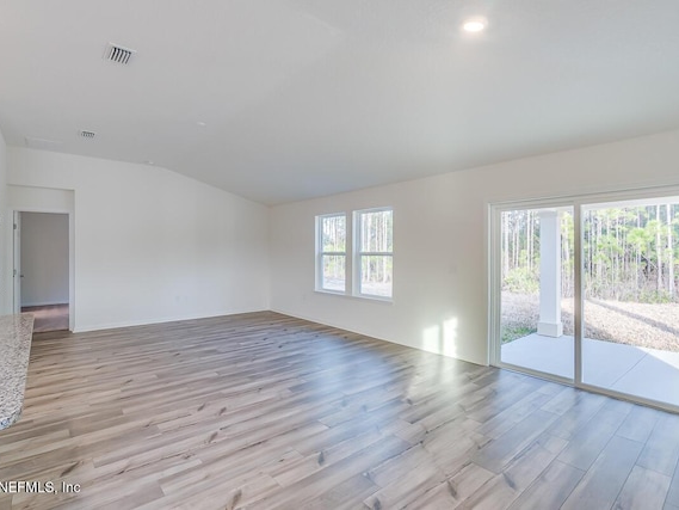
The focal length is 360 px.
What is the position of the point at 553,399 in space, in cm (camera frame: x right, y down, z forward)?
(201, 136, 344)

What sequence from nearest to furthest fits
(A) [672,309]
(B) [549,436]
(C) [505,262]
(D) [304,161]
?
(B) [549,436] → (A) [672,309] → (C) [505,262] → (D) [304,161]

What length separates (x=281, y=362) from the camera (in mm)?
4497

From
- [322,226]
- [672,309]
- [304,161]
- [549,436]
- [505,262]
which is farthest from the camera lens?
[322,226]

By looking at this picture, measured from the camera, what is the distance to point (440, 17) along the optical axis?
2.23 m

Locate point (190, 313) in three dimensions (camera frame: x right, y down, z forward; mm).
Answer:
(-3073, 1202, 7300)

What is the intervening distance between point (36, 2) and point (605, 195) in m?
4.89

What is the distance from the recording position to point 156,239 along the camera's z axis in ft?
22.6

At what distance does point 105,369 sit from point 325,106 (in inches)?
153

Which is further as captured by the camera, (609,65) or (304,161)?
(304,161)

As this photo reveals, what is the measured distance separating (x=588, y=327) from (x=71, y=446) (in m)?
4.66

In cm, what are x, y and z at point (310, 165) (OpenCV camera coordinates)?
(-43, -132, 529)

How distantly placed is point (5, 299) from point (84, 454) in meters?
4.49

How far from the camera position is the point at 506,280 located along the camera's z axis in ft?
14.4

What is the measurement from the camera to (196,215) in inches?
290

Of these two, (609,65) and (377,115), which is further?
(377,115)

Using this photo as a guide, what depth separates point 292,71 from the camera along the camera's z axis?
309 centimetres

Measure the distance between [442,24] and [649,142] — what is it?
93.5 inches

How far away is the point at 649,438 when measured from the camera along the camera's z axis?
8.99 ft

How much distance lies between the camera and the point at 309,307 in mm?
7267

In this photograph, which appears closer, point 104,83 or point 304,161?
point 104,83

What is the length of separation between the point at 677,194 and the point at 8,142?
824 centimetres

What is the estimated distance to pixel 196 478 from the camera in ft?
7.17
